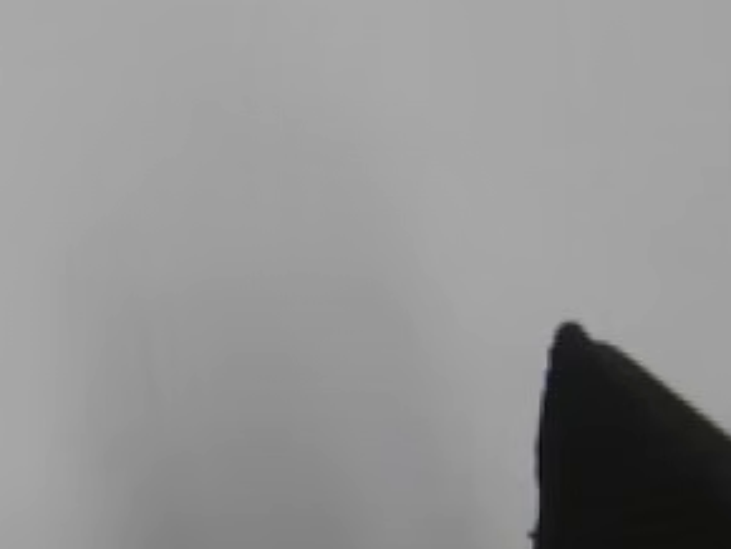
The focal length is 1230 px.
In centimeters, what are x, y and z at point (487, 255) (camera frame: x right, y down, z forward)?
(3.7, -0.6, 38.1)

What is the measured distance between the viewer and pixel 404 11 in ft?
1.419

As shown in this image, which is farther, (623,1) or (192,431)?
(623,1)

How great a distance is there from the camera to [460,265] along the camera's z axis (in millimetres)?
379

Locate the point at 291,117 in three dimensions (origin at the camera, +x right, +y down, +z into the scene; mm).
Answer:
(-24, -52, 405)

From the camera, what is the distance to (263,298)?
1.207ft

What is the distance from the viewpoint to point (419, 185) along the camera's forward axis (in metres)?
0.393

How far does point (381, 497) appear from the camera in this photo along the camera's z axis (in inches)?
13.35

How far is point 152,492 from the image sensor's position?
33.6 centimetres

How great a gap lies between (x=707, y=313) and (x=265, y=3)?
17.9 centimetres

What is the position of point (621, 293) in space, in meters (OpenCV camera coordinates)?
(0.074, 0.005, 0.377)

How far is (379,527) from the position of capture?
33.5 centimetres

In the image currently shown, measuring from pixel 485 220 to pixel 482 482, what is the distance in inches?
3.33

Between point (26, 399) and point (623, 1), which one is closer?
point (26, 399)

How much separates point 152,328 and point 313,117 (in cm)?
9.3

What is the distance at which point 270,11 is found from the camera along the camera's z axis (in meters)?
0.429

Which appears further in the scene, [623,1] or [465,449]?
[623,1]

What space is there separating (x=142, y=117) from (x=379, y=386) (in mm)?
122

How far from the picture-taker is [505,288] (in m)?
0.375

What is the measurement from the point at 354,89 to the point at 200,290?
0.092m

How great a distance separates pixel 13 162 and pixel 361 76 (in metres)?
0.119
